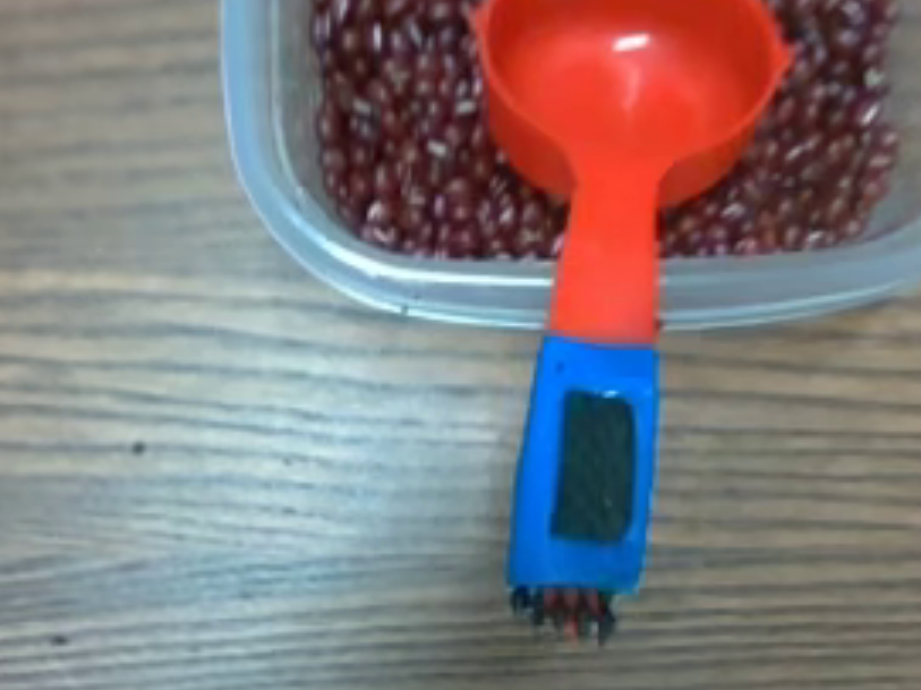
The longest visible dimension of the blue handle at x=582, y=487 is 43 mm.
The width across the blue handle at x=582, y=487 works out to 23 mm.
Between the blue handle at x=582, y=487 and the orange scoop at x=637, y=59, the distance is 120 mm.
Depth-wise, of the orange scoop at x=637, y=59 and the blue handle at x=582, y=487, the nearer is the blue handle.
